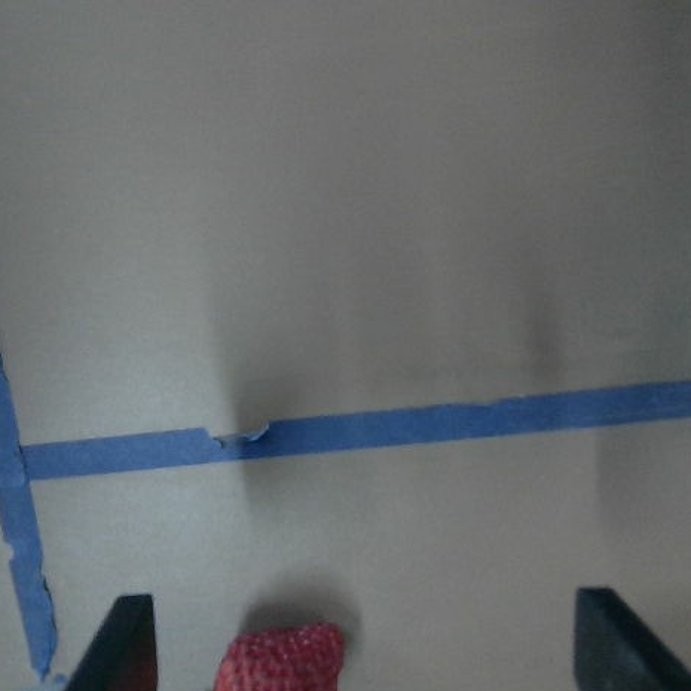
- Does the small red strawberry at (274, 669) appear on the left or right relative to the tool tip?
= left
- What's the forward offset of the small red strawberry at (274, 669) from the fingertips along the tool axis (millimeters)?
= 7
